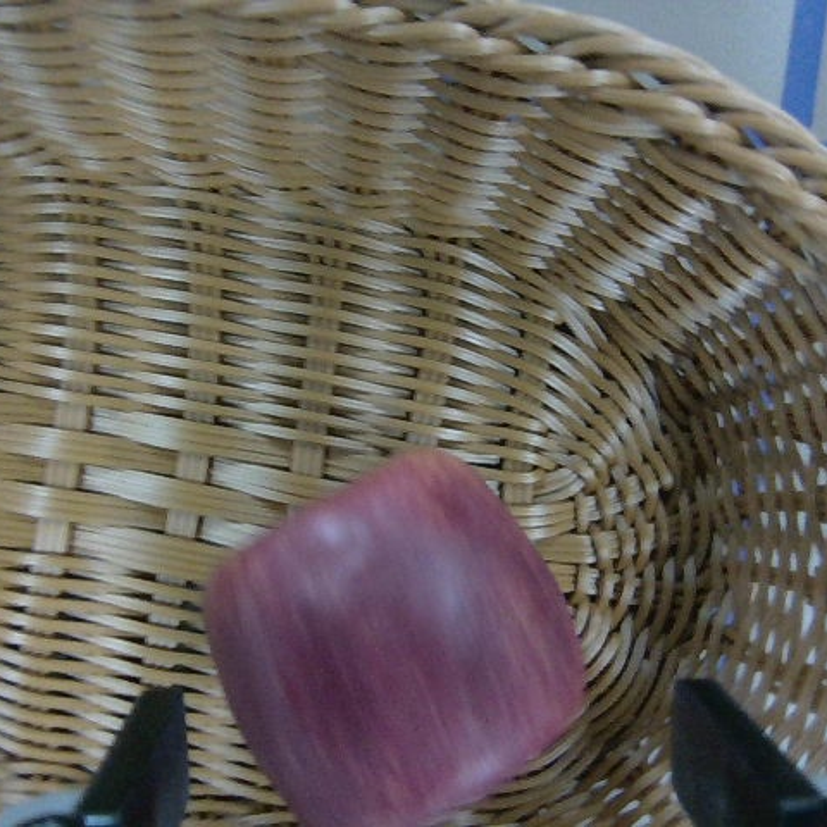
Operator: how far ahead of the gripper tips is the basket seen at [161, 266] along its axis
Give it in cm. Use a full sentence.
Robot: Depth-wise, along the approach, the basket seen at [161, 266] lies in front of the fingers by 6.8 cm.
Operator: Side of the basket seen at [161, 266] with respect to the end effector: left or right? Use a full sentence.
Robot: The basket seen at [161, 266] is positioned to the gripper's left.
